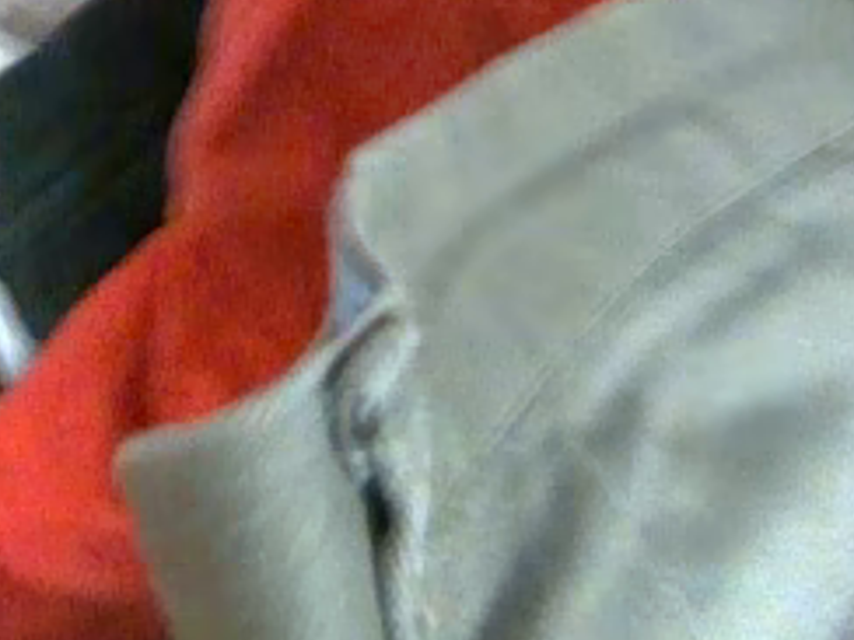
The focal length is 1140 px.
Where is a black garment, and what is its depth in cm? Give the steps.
Position in the image: (82, 106)
Edge pixels: (26, 60), (162, 196)
Span in the image = sqrt((162 - 26)^2 + (196 - 60)^2) = 192 px
Physical span ≈ 3.1 cm
Depth = focal length * physical span / span in the image = 1140 * 3.1 / 192 = 18.4 cm
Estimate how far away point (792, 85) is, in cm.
22.4
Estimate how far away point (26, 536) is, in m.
0.170
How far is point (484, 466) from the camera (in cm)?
18.9
